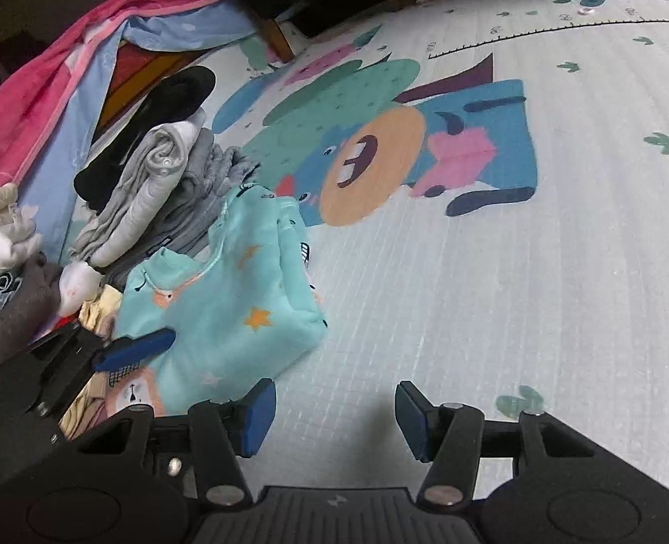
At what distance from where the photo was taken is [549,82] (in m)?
0.257

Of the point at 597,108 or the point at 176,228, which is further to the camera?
the point at 176,228

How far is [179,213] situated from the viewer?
0.383 meters

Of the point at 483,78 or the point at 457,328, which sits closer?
the point at 457,328

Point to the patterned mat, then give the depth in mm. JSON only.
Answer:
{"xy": [538, 261], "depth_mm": 171}

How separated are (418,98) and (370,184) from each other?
0.140 meters

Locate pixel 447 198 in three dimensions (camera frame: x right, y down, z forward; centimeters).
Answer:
(7.6, -5.0, 23.9)

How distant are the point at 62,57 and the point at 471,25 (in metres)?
0.714

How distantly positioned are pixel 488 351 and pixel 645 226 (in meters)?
0.111

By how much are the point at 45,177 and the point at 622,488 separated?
0.752 m

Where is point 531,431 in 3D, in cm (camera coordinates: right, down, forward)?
(4.5, 3.6, 7.1)

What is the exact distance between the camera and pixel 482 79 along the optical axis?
0.317m

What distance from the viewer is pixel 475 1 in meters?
0.517

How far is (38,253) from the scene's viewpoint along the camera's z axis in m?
0.356

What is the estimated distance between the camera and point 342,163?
35.2 cm

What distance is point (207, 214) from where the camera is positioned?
1.299 ft

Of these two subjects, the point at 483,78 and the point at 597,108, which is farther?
the point at 483,78

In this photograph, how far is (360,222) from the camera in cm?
27.5
